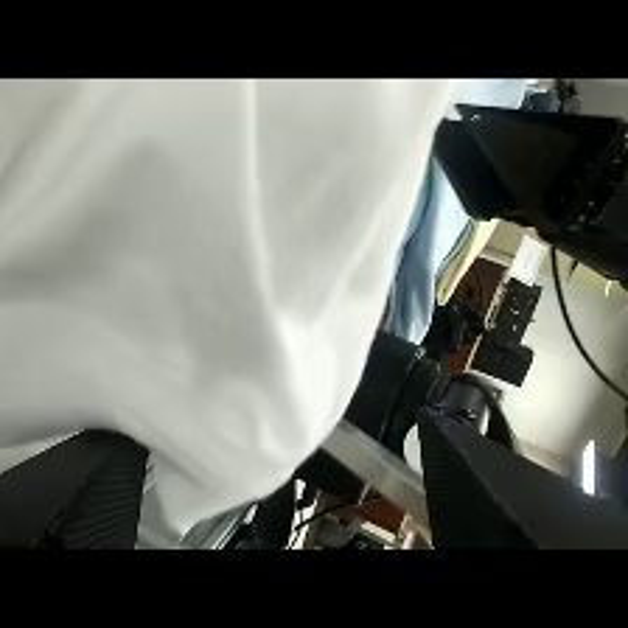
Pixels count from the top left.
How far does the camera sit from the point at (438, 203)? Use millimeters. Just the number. 658
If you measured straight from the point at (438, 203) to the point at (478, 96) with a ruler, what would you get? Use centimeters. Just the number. 11.4
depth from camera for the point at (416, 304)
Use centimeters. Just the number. 71.7
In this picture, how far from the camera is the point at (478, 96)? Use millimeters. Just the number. 576
